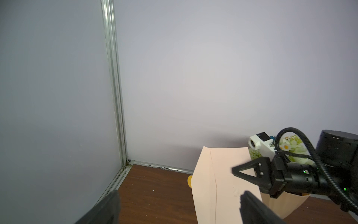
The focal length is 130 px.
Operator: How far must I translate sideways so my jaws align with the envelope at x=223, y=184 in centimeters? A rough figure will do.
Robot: right 10
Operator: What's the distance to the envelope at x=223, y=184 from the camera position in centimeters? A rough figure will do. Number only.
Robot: 29
